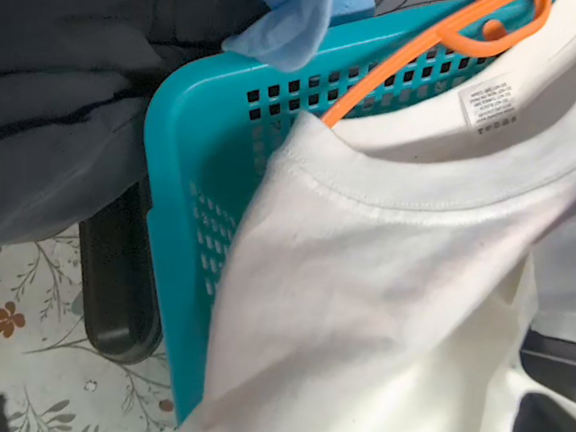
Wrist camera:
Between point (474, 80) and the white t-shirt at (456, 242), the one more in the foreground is the white t-shirt at (456, 242).
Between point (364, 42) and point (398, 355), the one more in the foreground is point (398, 355).
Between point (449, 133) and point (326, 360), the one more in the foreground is point (326, 360).
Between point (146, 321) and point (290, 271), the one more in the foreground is point (290, 271).
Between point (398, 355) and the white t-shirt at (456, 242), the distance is 0.045 m.
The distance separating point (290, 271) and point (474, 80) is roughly 0.127 m.
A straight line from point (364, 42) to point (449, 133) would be 0.057 m long.
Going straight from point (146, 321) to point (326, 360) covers 0.128 m.
